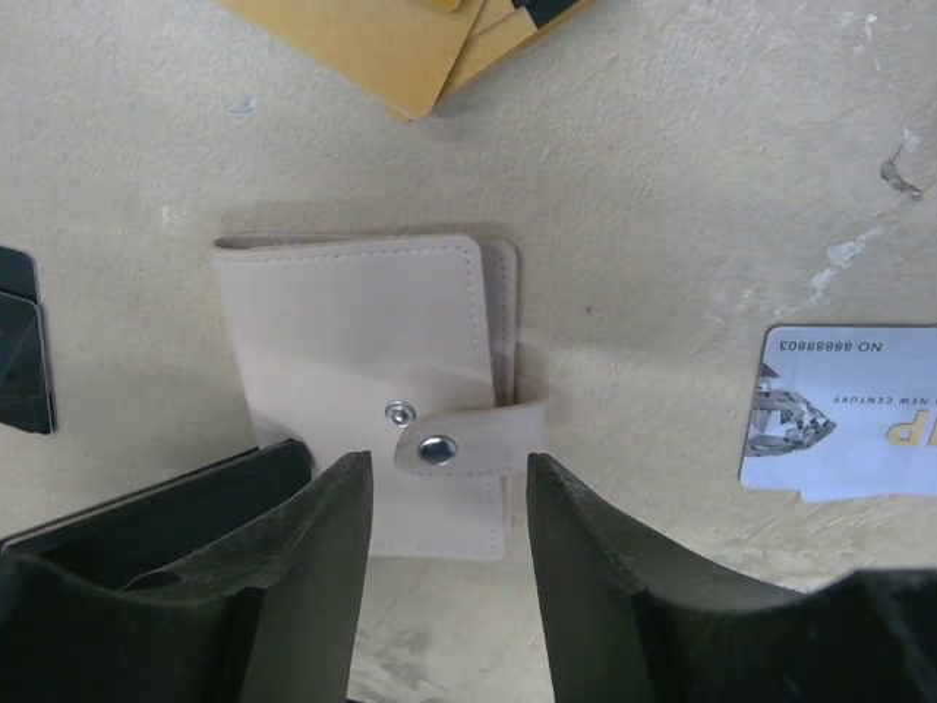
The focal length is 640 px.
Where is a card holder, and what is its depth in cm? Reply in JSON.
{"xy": [372, 321], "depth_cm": 16.8}
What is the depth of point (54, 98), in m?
0.163
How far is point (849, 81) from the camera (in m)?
0.136
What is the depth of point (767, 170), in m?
0.147
